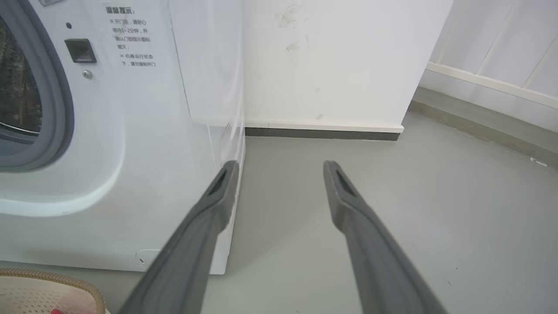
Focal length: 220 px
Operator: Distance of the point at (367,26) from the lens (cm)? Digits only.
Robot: 70.6
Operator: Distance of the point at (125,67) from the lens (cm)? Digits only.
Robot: 19.4
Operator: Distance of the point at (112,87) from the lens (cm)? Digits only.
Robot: 22.5
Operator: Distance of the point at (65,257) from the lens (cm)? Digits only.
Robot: 42.6
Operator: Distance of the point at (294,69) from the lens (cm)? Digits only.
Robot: 79.1
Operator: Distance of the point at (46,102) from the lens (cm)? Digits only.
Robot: 23.2
